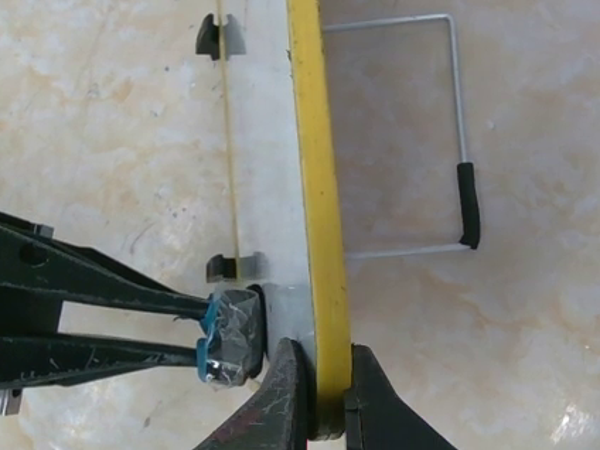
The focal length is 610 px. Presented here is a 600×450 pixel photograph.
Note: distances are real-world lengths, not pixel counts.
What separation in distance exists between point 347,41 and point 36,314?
27.3cm

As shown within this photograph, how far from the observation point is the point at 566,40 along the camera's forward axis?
0.369 metres

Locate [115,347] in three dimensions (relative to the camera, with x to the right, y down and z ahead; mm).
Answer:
(-66, 45, 225)

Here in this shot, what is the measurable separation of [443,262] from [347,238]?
0.208 ft

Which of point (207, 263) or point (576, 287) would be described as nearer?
point (576, 287)

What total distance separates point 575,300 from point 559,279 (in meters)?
0.015

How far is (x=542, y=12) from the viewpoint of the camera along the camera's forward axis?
0.378m

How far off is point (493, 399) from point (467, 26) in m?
0.234

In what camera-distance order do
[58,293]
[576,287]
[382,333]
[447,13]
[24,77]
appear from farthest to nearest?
1. [24,77]
2. [447,13]
3. [382,333]
4. [576,287]
5. [58,293]

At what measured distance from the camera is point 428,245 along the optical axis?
0.372 metres

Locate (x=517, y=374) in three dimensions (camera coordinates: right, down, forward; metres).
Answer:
(0.126, 0.086, 0.339)

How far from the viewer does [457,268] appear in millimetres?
363

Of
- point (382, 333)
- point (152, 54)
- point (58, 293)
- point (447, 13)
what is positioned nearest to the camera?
point (58, 293)

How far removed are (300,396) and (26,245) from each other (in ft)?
0.471

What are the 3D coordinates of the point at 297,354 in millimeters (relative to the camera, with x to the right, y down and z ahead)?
(0, 28, 131)

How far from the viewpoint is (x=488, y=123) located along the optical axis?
14.75 inches

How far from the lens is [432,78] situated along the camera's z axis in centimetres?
39.3

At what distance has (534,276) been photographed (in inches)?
13.65

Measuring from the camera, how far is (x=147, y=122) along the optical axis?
459 millimetres

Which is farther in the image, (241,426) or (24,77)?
(24,77)

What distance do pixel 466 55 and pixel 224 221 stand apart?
0.627 feet

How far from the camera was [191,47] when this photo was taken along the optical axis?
460mm

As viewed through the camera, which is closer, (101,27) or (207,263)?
(207,263)
